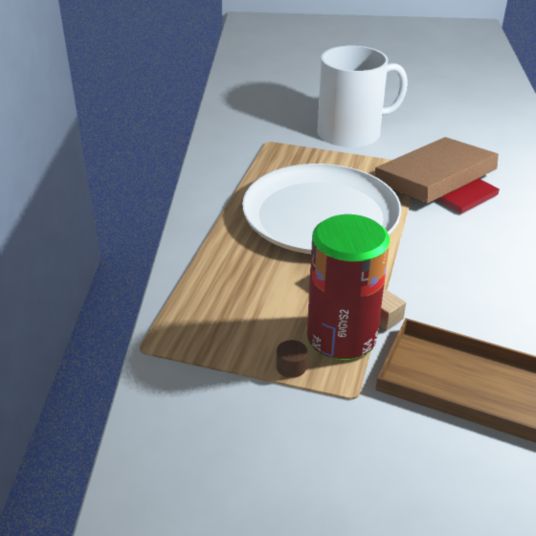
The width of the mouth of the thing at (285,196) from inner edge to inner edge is 18 centimeters.
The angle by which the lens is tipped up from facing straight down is 52°.
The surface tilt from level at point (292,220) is 0°.
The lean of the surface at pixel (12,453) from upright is 0°.
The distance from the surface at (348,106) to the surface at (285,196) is 17 centimeters.
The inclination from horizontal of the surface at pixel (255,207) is 25°.
